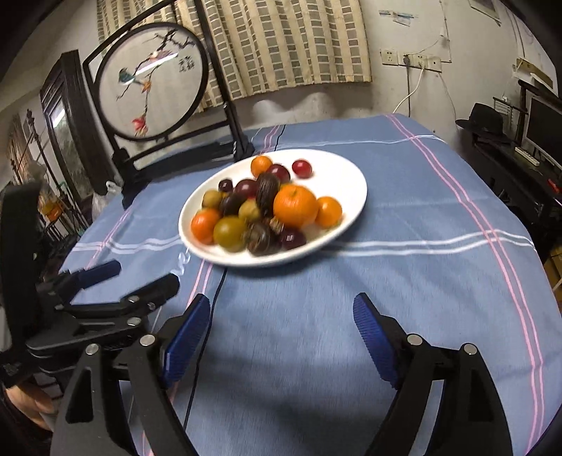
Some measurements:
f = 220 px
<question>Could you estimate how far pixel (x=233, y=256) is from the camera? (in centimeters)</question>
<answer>Roughly 23.8 centimeters from the viewpoint.</answer>
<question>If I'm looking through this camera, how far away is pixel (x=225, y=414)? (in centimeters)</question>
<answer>Depth: 12.3 centimeters.</answer>
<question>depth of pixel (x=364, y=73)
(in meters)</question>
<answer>I'd estimate 0.656 meters.</answer>
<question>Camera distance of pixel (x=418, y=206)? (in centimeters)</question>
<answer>The depth is 23.9 centimeters.</answer>
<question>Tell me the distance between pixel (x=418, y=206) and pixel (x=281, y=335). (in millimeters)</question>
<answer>They're about 228 millimeters apart.</answer>
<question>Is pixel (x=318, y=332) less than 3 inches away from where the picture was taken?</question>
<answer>no</answer>
